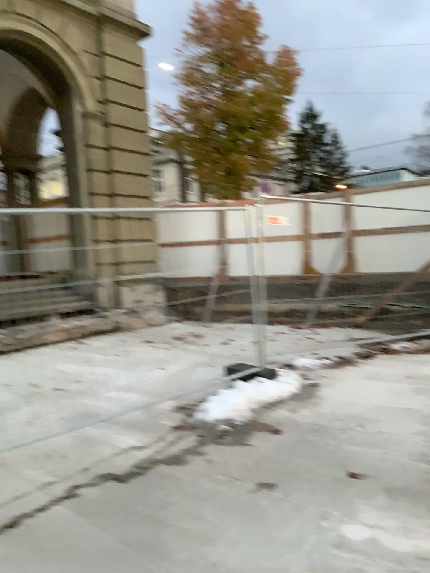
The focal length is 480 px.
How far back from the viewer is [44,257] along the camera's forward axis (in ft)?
12.6

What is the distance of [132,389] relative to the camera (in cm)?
471

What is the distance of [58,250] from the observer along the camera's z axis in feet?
12.9

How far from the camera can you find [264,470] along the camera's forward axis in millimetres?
3219

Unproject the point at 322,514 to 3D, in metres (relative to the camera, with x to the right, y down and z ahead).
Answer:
(0.60, 1.30, 2.63)

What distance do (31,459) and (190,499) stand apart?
4.93ft

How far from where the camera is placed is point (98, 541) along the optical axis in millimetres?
2570

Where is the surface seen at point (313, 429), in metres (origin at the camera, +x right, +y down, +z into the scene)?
(0.80, 1.20, 3.82)

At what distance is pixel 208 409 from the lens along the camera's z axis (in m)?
4.32

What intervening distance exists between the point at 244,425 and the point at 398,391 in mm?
1595

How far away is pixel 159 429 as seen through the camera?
4.09m

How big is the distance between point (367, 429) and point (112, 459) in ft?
6.48

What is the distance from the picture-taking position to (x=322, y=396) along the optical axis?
4578 millimetres

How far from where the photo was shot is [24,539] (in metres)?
2.64

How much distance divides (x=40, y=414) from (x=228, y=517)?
8.33 feet

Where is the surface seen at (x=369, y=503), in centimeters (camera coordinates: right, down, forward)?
(88, 127, 270)
